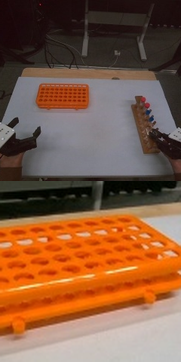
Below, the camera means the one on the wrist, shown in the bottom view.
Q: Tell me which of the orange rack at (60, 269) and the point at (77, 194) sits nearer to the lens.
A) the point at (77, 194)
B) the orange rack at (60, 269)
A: B)
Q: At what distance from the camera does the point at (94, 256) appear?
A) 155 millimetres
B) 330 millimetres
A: B)
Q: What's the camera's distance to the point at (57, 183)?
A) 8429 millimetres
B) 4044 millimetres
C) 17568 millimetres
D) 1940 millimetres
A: D)
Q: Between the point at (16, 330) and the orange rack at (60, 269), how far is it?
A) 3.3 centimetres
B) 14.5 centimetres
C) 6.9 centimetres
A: C)
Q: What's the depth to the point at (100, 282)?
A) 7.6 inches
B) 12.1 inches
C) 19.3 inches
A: B)
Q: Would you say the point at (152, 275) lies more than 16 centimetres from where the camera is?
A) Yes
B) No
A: A)
